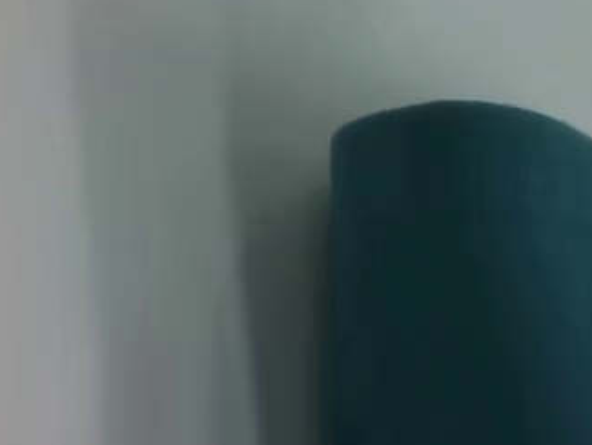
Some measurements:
Point (297, 41) appears at a camera distance of 25.2 centimetres.
Measured in 3D, the distance from point (266, 248) to point (259, 431) is 3.7 centimetres.
From the lens, point (139, 409) is about 20.5 centimetres away.
From the viewpoint of this photo, point (259, 431) is 22.3 centimetres away.
